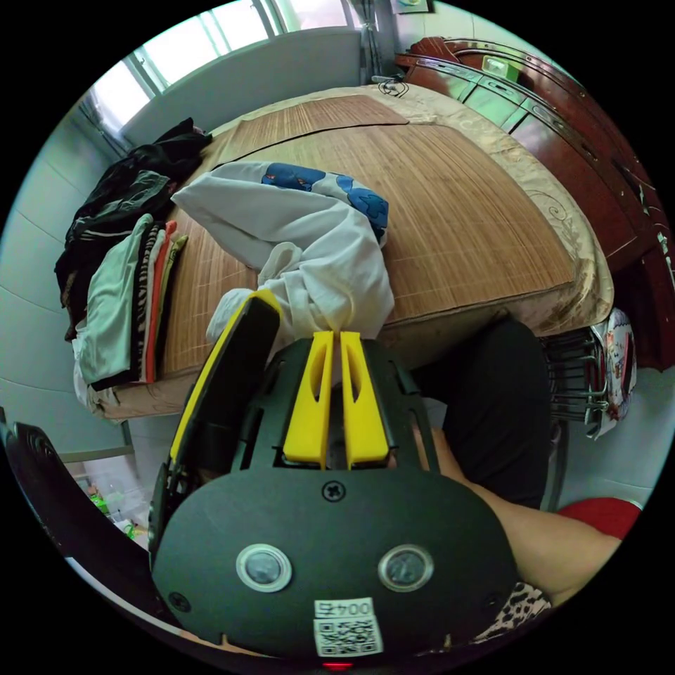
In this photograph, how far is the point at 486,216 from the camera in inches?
12.65

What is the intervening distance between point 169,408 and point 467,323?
77.0 centimetres

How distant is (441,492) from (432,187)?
55.5 centimetres

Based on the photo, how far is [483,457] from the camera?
8.23 inches

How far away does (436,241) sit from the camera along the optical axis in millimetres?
319

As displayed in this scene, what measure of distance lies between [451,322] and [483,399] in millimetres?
138

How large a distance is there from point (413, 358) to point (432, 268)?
172 millimetres

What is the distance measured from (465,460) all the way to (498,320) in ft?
0.849

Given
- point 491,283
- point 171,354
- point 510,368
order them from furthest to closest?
point 171,354 > point 491,283 > point 510,368

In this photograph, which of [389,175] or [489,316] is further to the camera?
[389,175]

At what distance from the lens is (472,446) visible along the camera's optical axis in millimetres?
237

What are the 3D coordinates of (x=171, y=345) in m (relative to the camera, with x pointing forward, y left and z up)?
(0.351, 0.386, -0.008)

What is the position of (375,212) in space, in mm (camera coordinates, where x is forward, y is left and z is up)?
(268, -56, 204)

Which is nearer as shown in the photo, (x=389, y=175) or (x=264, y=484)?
(x=264, y=484)

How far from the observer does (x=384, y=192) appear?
36.2 cm

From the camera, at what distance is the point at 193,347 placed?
0.338m

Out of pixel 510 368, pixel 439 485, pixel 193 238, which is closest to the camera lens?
pixel 439 485

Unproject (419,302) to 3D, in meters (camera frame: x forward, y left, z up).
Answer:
(0.297, -0.129, 0.064)

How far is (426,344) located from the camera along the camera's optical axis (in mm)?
329

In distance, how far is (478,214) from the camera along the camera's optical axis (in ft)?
1.066

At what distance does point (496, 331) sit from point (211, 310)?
55.0 cm

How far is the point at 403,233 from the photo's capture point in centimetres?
33.0
